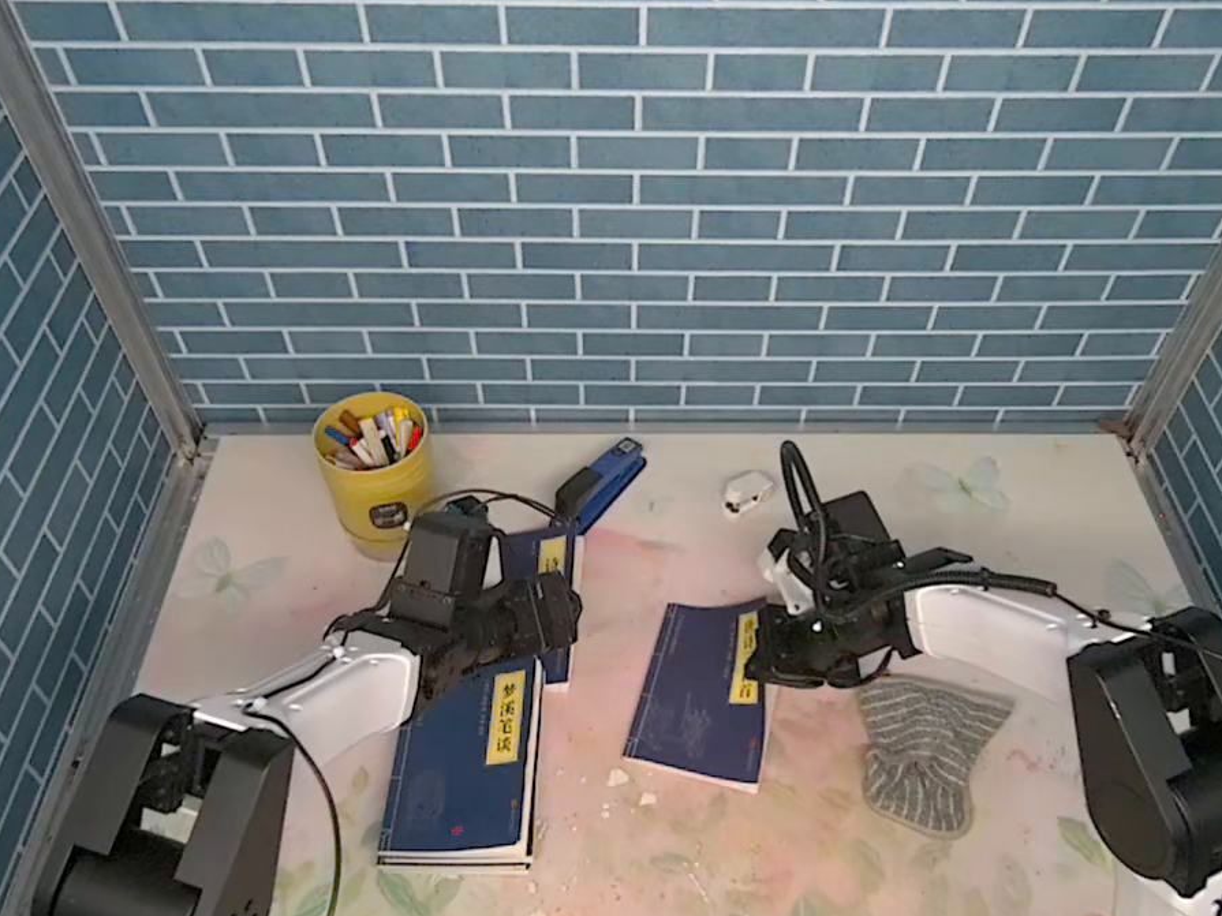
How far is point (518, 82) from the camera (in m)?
0.935
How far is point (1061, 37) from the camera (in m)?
0.904
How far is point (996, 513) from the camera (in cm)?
116.1
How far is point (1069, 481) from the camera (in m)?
1.210
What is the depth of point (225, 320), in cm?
114.5
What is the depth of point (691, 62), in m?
0.921
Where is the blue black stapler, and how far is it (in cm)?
(587, 493), 112.2 cm
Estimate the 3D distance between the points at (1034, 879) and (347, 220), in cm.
92.0
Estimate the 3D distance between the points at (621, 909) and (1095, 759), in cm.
46.3
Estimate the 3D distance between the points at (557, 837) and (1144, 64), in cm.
88.7
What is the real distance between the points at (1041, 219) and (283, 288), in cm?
81.7
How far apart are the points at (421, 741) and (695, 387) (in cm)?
54.7
